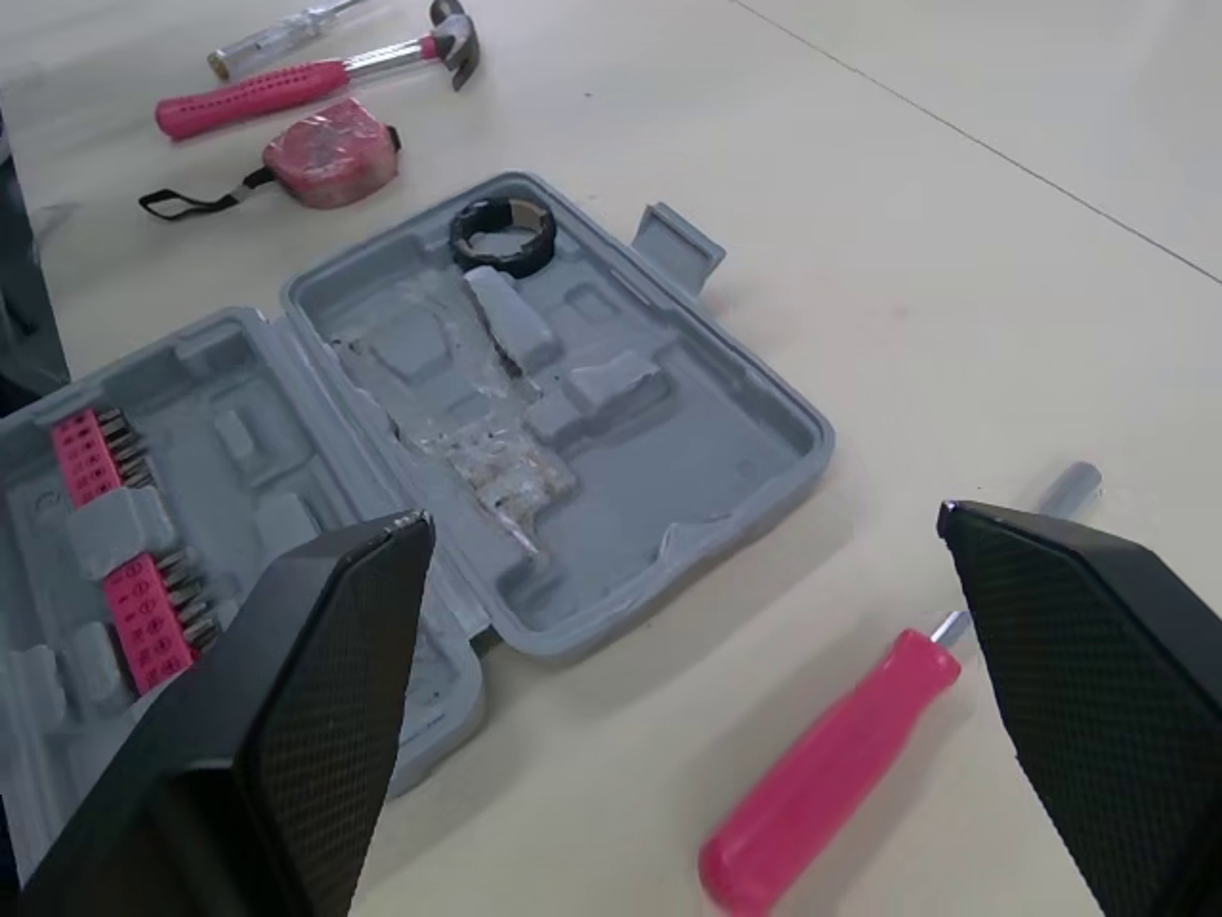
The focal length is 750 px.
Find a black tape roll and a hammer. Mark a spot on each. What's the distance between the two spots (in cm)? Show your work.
Black tape roll: pixel (493, 214), depth ~ 32.0 cm
Hammer: pixel (277, 90), depth ~ 40.5 cm
Difference across the image ~ 16.3 cm
Depth difference = 40.5 - 32.0 = 8.5 cm
Total distance = sqrt(difference across the image**2 + depth difference**2) = sqrt(16.3**2 + 8.5**2) = 18.4 cm
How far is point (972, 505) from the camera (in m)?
0.09
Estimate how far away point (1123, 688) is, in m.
0.07
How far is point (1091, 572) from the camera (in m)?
0.07
